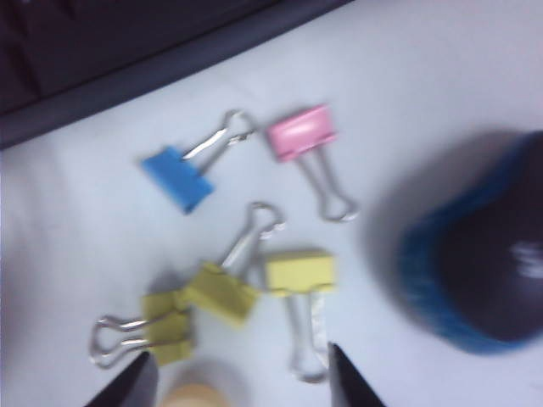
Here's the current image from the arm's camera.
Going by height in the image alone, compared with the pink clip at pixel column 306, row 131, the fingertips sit lower.
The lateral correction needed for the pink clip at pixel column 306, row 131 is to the right.
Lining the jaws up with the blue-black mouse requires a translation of 2.8 in right and 0.1 in up.
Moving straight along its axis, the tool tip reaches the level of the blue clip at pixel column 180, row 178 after 3.0 in.
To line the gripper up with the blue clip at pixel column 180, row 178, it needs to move 1.2 in left.
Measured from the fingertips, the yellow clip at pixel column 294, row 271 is 2.3 in away.
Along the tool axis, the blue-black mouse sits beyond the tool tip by 1.5 in.
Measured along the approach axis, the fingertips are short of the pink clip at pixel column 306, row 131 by 3.6 in.
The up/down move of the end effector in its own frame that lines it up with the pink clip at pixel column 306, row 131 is 1.1 in up.
